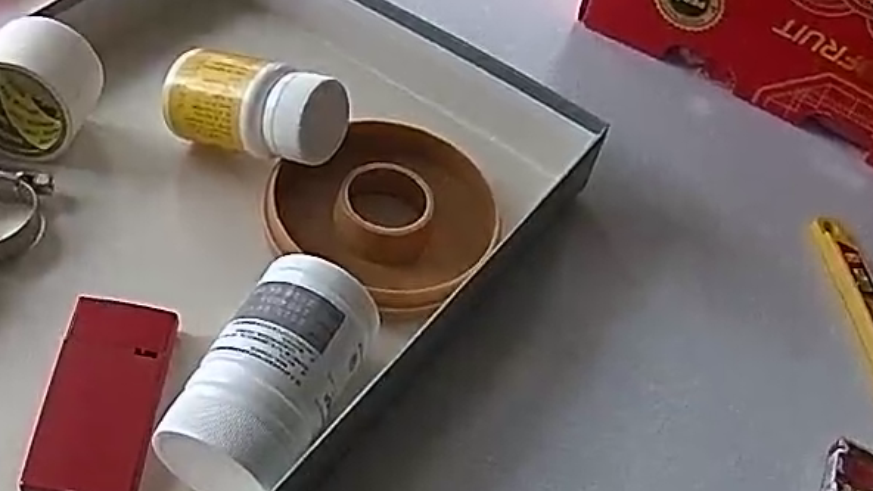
1. To lose sight of the yellow bottle seen at (249, 105) as quickly as possible by panning, which way should the camera go, left or right?
right
2. For someone facing the camera, would it be right to tell them the yellow cutter seen at (864, 316) is on their right compared to the yellow bottle seen at (249, 105)?
no
3. Which side edge of the image does the white bottle seen at (266, 372) fail to be nearer to than the yellow cutter seen at (864, 316), right or left?
right
